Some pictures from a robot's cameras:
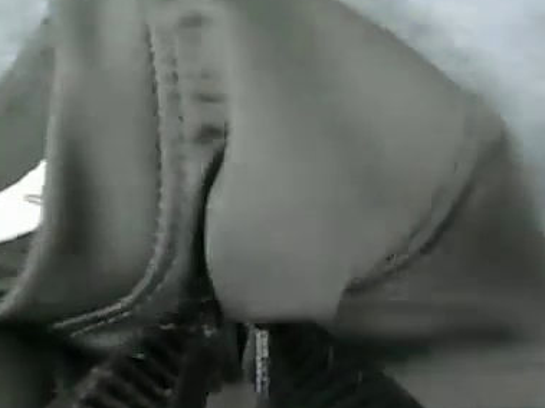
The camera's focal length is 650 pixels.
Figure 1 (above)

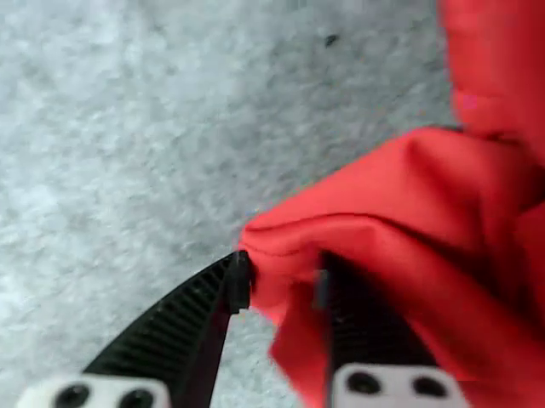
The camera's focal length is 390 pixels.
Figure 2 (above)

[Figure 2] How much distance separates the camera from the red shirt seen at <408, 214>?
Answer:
around 115 millimeters
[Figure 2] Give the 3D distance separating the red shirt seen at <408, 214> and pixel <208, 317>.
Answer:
around 65 millimeters
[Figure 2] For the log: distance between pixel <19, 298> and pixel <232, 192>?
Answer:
around 96 millimeters
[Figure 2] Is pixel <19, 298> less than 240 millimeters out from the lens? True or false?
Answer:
true
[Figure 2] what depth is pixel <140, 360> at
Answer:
around 85 millimeters
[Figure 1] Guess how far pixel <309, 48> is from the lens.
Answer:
around 112 millimeters
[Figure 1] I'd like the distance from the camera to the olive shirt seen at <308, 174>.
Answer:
around 116 millimeters
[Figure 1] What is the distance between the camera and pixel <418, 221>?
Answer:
around 123 millimeters
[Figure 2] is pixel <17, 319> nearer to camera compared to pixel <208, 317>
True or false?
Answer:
false
